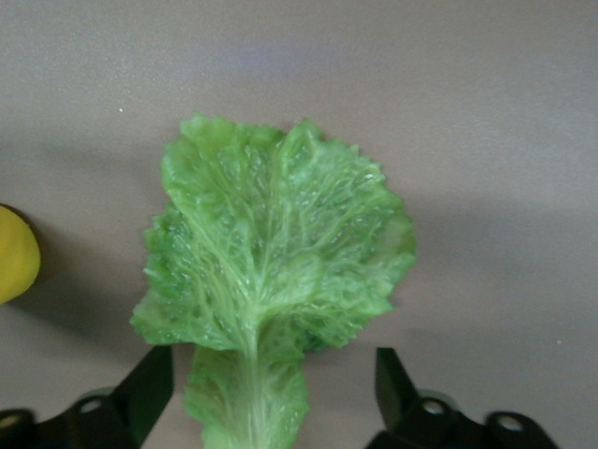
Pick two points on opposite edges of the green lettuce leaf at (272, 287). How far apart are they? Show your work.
True size ≈ 11.2 cm
Opposite edges: (146, 265), (391, 308)
Size in the image = √((391 − 146)² + (308 − 265)²) = 249 px
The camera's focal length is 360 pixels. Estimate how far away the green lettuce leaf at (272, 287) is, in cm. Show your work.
Depth = focal length × true size ÷ size in the image = 360 × 11.2 ÷ 249 = 16.2 cm
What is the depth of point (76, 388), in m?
0.186
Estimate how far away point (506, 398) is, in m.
0.186
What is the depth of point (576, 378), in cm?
18.4
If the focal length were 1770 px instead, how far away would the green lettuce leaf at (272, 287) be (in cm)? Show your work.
Depth = focal length × true size ÷ size in the image = 1770 × 11.2 ÷ 249 = 79.6 cm
